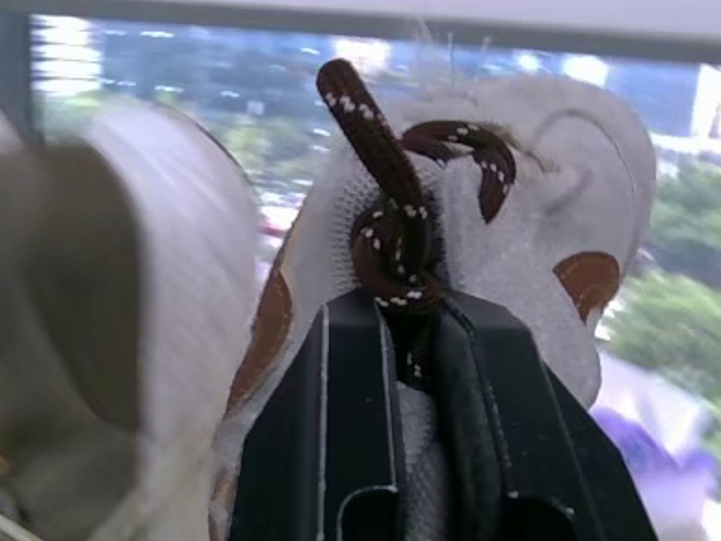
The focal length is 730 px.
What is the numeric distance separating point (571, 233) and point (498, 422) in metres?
0.07

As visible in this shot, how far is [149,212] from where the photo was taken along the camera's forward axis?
241mm

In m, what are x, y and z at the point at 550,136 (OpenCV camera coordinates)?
(0.036, -0.025, 0.139)

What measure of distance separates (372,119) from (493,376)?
0.117 ft

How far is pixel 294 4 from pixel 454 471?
90.2cm

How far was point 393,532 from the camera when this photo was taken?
0.206ft

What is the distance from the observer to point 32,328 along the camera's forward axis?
0.23 meters

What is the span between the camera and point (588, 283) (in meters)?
0.14

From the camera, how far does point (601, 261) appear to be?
0.451 ft

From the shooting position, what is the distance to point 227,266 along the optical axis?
0.26 m

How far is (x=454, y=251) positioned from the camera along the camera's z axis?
0.10 metres

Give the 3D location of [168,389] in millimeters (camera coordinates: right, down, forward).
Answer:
(-66, 40, 245)

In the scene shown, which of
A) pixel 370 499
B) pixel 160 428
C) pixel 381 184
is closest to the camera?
pixel 370 499

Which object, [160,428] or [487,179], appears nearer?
[487,179]

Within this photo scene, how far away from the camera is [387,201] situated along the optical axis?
97mm

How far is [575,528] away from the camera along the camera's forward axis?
61mm

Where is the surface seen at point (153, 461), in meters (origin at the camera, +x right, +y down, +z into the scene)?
(-0.071, 0.066, 0.245)

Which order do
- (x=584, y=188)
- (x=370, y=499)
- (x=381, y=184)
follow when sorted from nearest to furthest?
(x=370, y=499)
(x=381, y=184)
(x=584, y=188)

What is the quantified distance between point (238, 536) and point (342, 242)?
51mm

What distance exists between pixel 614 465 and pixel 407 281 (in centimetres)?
3.7

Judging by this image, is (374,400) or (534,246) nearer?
(374,400)

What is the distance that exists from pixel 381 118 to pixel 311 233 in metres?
0.02
